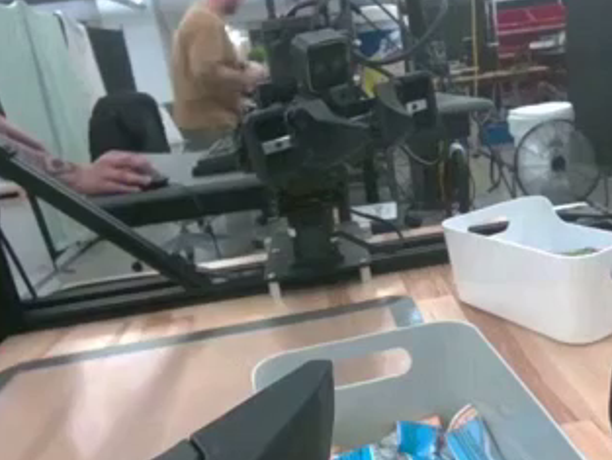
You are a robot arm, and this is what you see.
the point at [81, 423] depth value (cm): 53
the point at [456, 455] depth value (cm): 33
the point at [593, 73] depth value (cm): 394
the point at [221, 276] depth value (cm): 77
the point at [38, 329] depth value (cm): 78
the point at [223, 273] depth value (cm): 79
